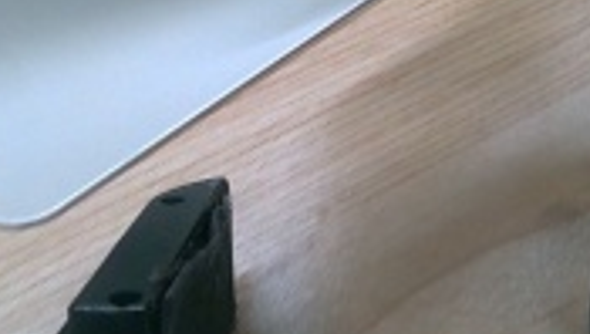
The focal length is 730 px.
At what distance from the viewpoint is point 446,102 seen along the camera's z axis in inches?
5.00

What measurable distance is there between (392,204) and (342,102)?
0.070 feet

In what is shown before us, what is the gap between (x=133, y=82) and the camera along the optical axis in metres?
0.13

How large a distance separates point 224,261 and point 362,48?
60 millimetres

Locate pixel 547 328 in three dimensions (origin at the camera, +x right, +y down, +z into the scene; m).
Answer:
(0.038, 0.024, 0.105)

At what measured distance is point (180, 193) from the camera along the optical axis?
89 millimetres

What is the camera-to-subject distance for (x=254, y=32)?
0.14 m

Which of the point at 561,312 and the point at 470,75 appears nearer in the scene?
the point at 561,312

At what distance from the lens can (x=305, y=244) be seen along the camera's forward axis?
11.4cm

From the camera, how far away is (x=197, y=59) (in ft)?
0.44

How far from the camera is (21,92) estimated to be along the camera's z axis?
0.429 ft

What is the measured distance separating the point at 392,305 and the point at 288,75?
0.151 ft

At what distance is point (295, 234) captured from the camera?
11.5cm

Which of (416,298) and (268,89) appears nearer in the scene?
(416,298)

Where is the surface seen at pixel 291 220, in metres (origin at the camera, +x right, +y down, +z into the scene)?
(0.000, 0.009, 0.116)

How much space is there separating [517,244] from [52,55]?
87mm

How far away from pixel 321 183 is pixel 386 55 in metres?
0.03

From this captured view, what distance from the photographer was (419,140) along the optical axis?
0.12 m

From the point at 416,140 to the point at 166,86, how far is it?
0.04 metres

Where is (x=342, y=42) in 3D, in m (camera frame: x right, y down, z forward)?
(0.009, -0.023, 0.135)
